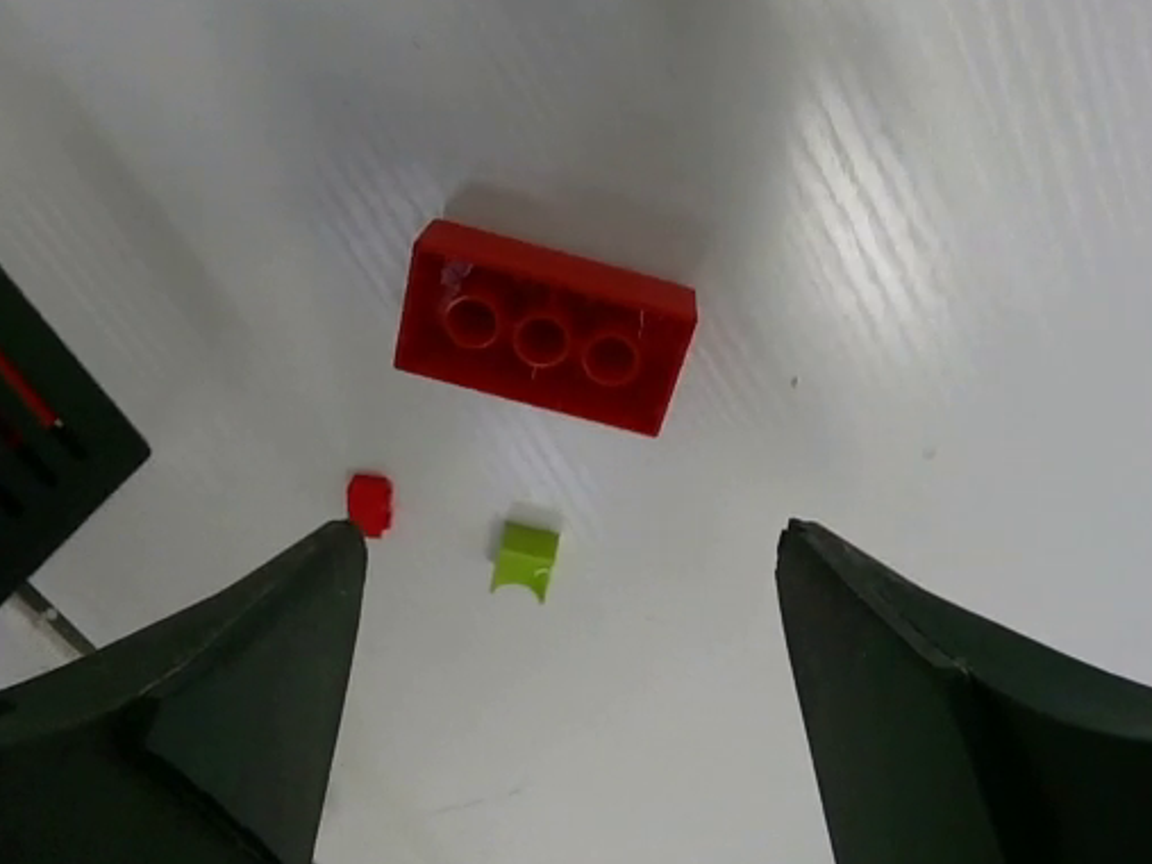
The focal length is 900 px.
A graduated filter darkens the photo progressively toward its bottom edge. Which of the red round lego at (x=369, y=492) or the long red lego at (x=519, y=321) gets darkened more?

the red round lego

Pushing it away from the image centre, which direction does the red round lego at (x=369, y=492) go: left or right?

left

